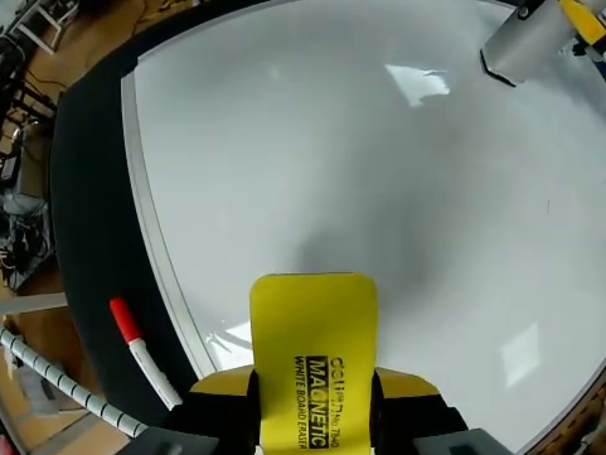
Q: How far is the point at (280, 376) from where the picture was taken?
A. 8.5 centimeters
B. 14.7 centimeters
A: A
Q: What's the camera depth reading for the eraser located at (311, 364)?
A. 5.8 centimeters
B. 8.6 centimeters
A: B
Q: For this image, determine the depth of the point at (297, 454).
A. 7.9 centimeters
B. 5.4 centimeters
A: A
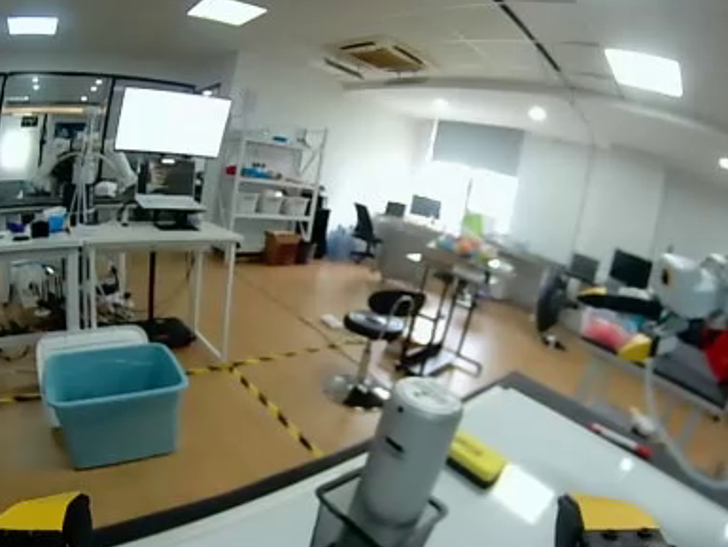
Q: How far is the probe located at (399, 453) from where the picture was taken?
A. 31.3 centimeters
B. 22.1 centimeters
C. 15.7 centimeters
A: B
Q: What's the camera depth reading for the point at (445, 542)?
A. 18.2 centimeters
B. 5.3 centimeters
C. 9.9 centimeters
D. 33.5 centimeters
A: D
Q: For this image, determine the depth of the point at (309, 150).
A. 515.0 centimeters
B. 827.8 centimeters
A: A
